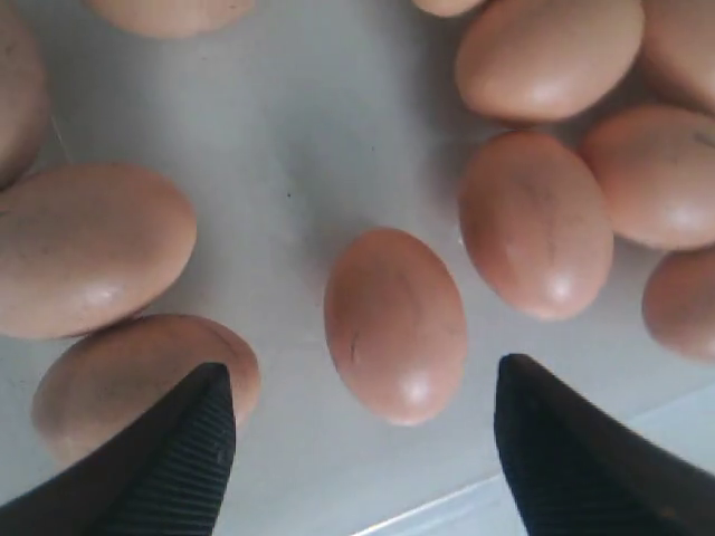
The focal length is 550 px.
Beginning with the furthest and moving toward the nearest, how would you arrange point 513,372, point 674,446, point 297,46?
point 674,446 → point 297,46 → point 513,372

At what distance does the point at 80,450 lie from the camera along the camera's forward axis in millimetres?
135

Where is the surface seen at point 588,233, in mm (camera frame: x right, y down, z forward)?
(64, -3, 153)

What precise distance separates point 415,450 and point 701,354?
103mm

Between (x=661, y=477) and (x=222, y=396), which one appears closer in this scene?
(x=661, y=477)

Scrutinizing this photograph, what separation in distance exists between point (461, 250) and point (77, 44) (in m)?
0.141

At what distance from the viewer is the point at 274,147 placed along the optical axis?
0.182 metres

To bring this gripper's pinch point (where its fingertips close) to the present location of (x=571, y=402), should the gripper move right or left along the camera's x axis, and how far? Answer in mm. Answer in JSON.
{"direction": "right", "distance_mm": 35}

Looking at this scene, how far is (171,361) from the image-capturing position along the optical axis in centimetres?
13.7

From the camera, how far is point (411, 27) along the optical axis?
186mm

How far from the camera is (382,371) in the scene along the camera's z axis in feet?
0.484

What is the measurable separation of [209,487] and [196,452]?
0.036 feet

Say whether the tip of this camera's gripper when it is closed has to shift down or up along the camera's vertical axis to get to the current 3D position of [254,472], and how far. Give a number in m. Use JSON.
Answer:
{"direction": "down", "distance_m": 0.047}

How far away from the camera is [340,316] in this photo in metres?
0.150

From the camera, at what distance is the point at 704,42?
0.164 meters

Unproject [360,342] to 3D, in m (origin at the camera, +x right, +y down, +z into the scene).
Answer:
(0.001, 0.026, 0.147)

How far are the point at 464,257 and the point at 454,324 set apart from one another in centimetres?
5.2

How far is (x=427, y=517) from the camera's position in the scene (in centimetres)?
21.6

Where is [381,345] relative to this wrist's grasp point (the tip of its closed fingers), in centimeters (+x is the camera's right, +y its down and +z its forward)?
(0.5, -0.7, 2.6)

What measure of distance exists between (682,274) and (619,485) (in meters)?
0.138

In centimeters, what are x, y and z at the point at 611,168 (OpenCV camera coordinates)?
(7.9, -2.4, 17.2)

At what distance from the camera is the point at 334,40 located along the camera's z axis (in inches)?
7.15

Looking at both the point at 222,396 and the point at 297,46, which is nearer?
the point at 222,396

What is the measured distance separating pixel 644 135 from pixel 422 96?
0.070 meters

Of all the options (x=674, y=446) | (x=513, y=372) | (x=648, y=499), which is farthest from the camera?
(x=674, y=446)

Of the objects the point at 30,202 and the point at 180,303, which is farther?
the point at 180,303

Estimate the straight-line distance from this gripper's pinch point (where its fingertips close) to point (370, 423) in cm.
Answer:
9.0
